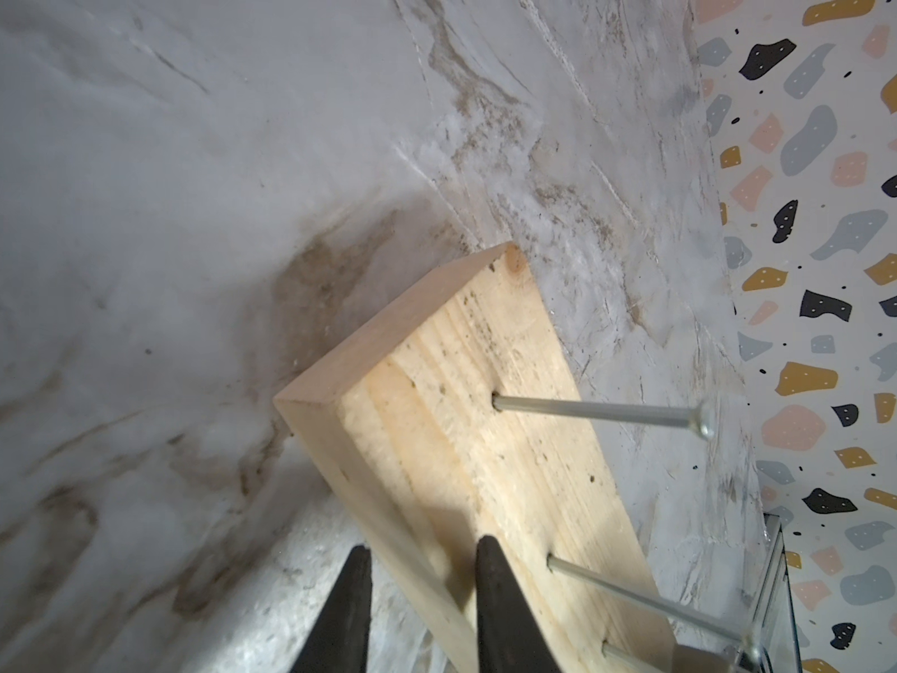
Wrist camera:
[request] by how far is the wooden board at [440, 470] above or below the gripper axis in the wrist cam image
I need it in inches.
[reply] 0.9 inches up.
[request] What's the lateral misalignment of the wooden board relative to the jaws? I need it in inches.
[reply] 0.3 inches to the right.
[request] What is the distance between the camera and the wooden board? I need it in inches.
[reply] 3.5 inches.
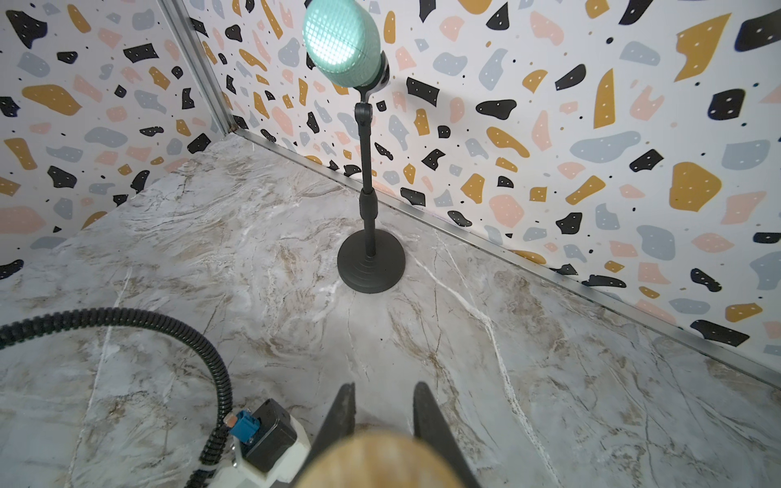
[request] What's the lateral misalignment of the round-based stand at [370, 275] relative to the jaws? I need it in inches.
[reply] 1.0 inches to the left.
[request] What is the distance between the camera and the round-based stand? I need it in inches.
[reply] 17.1 inches.
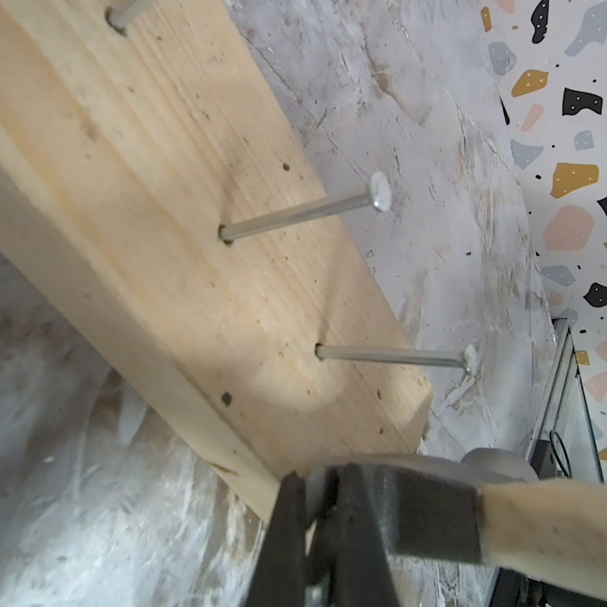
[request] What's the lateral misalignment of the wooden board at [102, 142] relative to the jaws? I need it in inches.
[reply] 1.7 inches to the left.
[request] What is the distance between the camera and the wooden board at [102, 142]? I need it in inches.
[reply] 3.5 inches.
